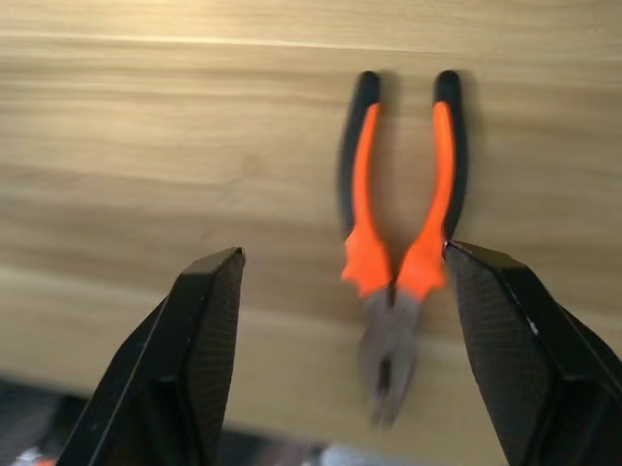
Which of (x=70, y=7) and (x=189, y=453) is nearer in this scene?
(x=189, y=453)

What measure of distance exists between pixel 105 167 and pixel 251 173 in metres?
0.083

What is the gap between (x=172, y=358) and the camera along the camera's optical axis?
6.4cm

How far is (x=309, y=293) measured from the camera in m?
0.203

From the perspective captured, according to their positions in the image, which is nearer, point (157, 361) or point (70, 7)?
point (157, 361)

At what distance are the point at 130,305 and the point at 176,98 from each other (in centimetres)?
11.4

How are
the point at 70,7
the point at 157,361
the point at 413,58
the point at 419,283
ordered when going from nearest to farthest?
the point at 157,361, the point at 419,283, the point at 413,58, the point at 70,7

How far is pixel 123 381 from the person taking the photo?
63 millimetres

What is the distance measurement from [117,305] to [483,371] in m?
0.190

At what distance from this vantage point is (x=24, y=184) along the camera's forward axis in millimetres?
236

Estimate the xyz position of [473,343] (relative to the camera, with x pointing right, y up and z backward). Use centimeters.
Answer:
(3.4, -2.3, -9.0)

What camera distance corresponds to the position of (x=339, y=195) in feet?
0.640

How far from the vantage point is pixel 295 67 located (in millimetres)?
221

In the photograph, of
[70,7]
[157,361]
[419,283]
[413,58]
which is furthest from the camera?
[70,7]

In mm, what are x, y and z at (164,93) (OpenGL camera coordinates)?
(-81, 77, -230)

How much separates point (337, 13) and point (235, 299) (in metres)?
0.186

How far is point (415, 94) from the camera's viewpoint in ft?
0.686

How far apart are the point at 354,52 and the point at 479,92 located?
66 mm

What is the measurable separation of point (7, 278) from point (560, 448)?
10.41 inches

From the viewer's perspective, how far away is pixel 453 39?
211 millimetres

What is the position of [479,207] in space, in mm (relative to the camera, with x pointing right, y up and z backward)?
(78, 12, -196)

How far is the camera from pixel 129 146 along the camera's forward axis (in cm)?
22.9

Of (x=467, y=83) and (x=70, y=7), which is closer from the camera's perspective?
(x=467, y=83)
